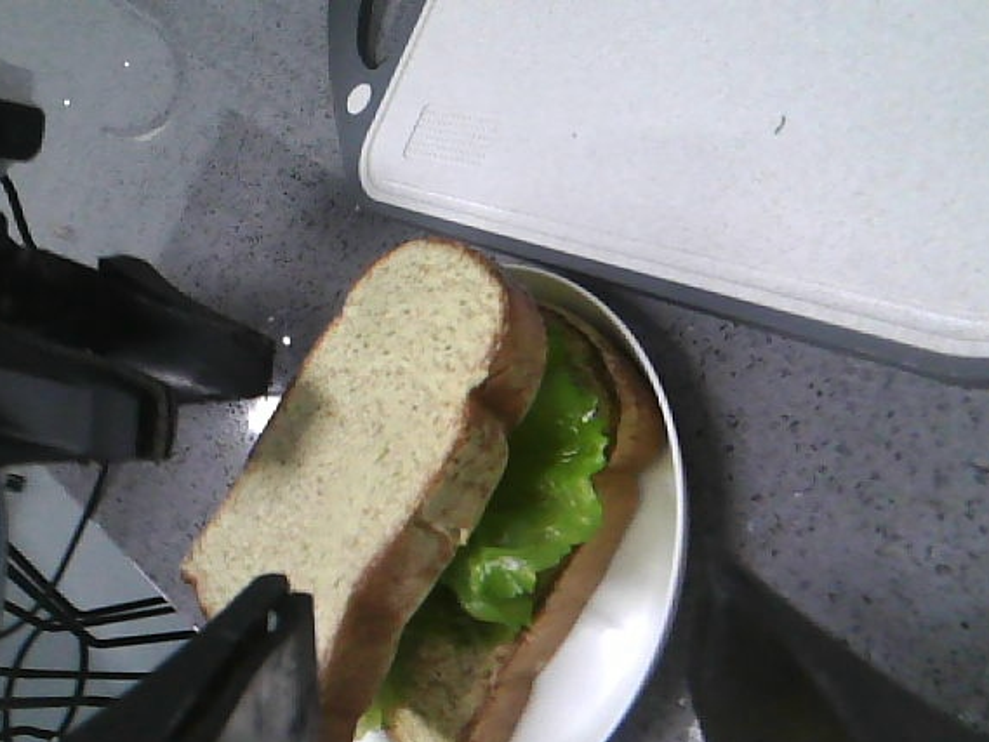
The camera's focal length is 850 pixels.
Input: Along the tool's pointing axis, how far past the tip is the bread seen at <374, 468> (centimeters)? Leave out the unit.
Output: 11.4
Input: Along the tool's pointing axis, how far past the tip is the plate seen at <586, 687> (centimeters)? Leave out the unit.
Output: 10.2
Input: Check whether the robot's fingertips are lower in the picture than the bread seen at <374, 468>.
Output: yes
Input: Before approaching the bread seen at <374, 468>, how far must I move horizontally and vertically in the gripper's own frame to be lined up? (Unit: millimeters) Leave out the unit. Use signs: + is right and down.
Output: (-33, 29)
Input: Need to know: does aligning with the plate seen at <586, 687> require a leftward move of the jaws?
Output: no
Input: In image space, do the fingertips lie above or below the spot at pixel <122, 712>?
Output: above
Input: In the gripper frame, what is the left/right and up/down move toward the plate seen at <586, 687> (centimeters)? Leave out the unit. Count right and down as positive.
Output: (2.7, 9.2)
